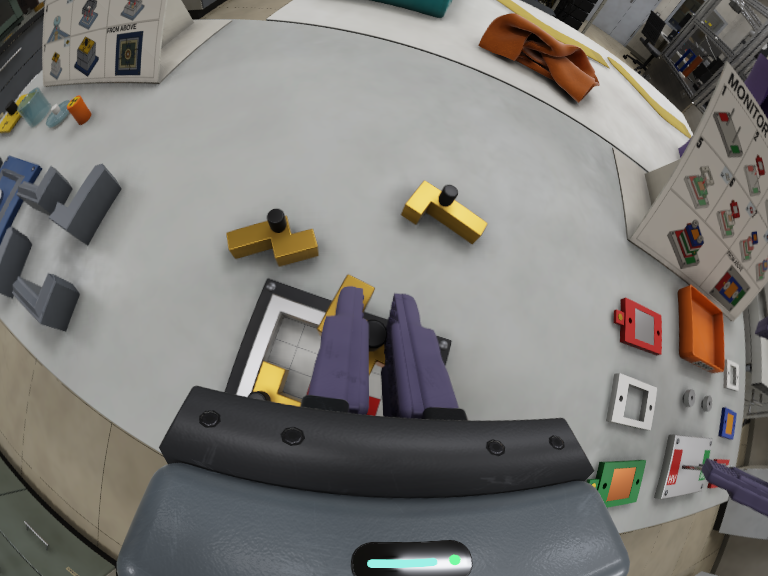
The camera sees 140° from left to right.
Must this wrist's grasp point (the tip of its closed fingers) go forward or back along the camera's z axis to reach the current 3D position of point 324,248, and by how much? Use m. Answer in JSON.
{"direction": "forward", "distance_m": 0.110}

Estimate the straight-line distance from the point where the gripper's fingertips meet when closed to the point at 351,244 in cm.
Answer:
12.7

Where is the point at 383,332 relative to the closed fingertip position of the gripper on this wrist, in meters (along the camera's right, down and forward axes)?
(0.005, 0.007, -0.008)

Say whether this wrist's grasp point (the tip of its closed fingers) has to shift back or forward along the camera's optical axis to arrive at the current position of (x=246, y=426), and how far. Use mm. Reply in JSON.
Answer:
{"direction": "back", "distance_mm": 99}

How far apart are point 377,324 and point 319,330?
33 mm

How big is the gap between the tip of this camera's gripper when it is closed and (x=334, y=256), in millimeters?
122

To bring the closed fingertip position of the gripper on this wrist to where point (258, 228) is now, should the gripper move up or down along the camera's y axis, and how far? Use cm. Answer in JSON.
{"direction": "up", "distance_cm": 6.2}

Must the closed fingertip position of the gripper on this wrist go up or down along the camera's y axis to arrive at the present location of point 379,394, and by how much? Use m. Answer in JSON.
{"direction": "down", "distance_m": 0.067}

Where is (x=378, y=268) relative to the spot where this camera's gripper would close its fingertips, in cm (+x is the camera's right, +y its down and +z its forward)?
(0.0, -3.0, 11.2)

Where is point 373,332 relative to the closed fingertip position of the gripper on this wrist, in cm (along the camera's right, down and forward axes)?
(0.0, 0.7, -0.8)

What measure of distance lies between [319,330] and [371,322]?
0.03m

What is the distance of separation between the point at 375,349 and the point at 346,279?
43 mm

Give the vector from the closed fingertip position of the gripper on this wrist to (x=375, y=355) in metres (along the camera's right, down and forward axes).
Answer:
(0.000, 0.021, 0.006)

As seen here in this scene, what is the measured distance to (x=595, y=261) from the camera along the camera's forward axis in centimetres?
31.2

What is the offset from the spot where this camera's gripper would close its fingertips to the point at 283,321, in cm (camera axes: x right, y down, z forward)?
(-7.2, 1.2, 7.9)

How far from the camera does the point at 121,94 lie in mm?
282

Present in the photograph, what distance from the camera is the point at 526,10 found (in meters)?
0.55

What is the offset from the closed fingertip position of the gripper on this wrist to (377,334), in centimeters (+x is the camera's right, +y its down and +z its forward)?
(0.2, 0.8, -0.8)

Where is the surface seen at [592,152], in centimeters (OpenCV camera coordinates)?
(32.0, -20.8, 37.6)

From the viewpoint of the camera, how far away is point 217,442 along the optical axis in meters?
0.05
